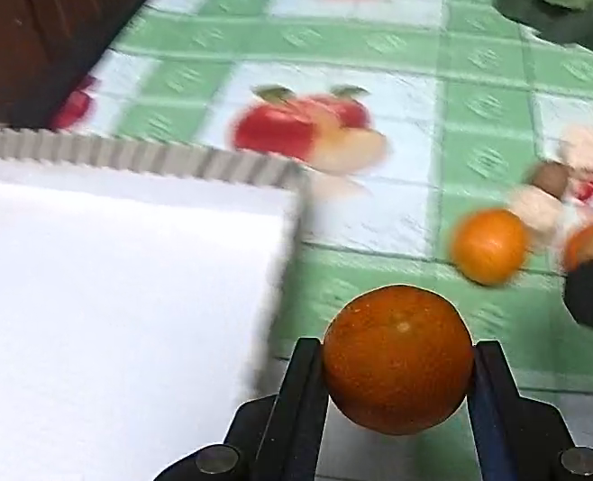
The image puts pixel (x=467, y=119) at a depth of 30.9 centimetres.
Along the optical axis, the table near (x=475, y=107) is offset behind pixel (x=1, y=418) by 10.9 centimetres.
The depth of the round orange tangerine near (x=396, y=358) is 10.3 centimetres.
In camera coordinates, pixel (x=80, y=378) has a depth of 21.8 centimetres.
Going straight from the table near (x=475, y=107) to the round orange tangerine near (x=396, y=358) covers 25.1 centimetres.
Of pixel (x=418, y=476) and pixel (x=106, y=217), the one sitting further away is pixel (x=106, y=217).
The range from the camera to pixel (x=104, y=199) is 27.9 centimetres.
